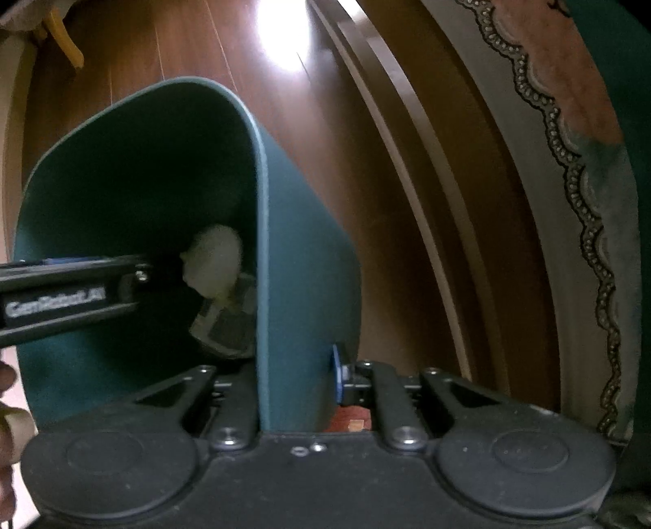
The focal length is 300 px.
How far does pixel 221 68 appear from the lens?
1.328ft

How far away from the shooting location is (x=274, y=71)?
0.406 metres

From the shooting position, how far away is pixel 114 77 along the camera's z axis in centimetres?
38.7

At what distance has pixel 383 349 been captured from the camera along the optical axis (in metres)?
0.446

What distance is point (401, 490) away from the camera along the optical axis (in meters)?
0.043

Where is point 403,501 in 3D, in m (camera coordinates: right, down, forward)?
(0.013, 0.037, 0.040)

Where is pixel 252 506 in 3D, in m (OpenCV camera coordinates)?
(-0.012, 0.036, 0.038)

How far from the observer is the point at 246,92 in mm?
410

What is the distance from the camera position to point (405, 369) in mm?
448

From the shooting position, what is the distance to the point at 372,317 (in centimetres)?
44.1

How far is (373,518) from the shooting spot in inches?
1.44

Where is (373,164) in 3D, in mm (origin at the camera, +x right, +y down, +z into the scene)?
(69, -181, 420)
